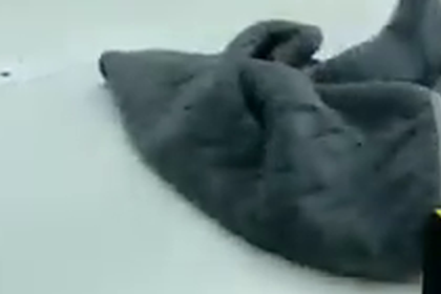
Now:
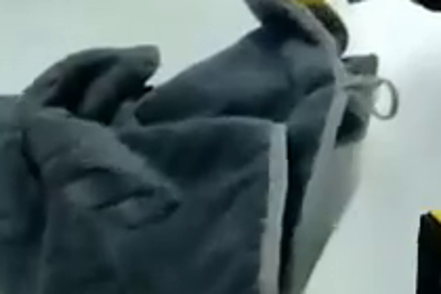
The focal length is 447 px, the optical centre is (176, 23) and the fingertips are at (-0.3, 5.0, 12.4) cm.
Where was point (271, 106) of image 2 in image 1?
[420, 80]
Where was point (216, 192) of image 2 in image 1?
[392, 136]
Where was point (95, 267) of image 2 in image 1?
[312, 183]
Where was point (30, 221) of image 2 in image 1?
[248, 146]
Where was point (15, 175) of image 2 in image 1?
[228, 110]
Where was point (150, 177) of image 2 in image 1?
[338, 122]
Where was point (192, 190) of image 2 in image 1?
[371, 134]
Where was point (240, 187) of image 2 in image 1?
[409, 135]
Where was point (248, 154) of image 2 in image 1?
[414, 110]
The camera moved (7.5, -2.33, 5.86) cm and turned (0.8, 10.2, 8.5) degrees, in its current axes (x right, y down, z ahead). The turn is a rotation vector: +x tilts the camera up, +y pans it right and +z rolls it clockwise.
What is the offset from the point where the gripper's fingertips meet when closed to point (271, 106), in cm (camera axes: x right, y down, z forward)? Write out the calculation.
Match in image 1: (420, 80)
Lens distortion: too large to triangulate
Depth ≈ 27.3 cm
Right of the camera ≈ 6.0 cm
Down from the camera ≈ 5.2 cm
From the fingertips = (right, down, depth) - fingertips = (6.0, 5.2, 27.3) - (-0.3, 5.0, 12.4) = (6.3, 0.2, 14.9) cm
Between the fingers? no
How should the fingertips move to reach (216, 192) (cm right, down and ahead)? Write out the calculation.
Match in image 1: (392, 136)
Lens distortion: too large to triangulate
Depth ≈ 19.6 cm
Right of the camera ≈ 1.9 cm
Down from the camera ≈ 7.8 cm
From the fingertips = (right, down, depth) - fingertips = (1.9, 7.8, 19.6) - (-0.3, 5.0, 12.4) = (2.2, 2.8, 7.2) cm
Between the fingers? no
